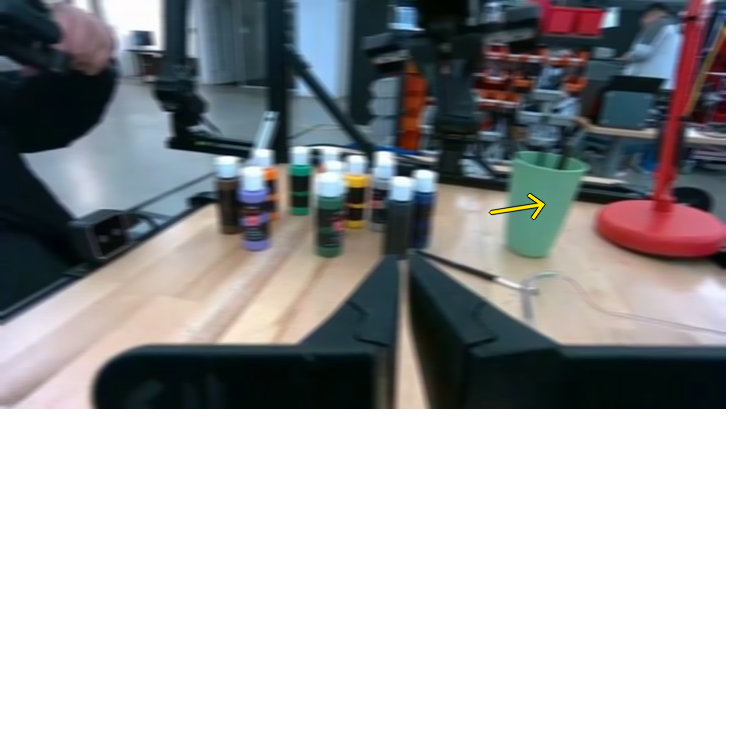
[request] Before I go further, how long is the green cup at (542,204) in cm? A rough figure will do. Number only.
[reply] 14
